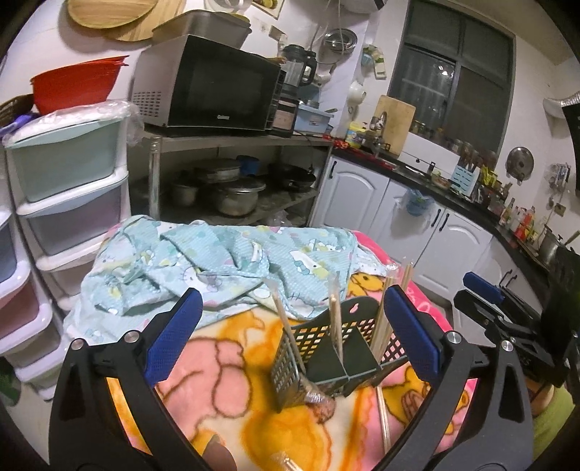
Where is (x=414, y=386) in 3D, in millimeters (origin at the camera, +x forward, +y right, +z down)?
(286, 228, 285)

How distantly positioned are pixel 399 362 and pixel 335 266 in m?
0.304

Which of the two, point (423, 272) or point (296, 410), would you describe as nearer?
point (296, 410)

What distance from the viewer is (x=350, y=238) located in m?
0.681

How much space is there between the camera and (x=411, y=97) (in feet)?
5.050

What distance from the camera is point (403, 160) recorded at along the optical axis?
5.407ft

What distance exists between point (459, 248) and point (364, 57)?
158.8 centimetres

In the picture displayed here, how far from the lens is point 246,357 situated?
0.297 m

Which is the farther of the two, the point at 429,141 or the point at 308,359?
the point at 429,141

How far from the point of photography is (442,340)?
0.211ft

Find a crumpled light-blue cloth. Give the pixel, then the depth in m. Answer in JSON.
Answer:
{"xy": [203, 267], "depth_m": 0.387}

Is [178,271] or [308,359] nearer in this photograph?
[308,359]

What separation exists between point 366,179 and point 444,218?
571 mm

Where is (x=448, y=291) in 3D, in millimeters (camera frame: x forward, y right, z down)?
(1270, 1139, 441)

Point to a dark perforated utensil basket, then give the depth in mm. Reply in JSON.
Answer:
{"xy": [326, 347], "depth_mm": 253}

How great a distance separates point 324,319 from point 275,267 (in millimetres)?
216

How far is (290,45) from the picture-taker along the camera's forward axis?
73.6 centimetres

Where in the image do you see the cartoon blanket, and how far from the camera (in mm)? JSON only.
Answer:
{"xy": [224, 390], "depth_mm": 240}

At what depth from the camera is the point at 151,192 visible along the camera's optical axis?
48.7cm

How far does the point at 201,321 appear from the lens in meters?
0.320

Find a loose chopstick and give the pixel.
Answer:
(382, 417)
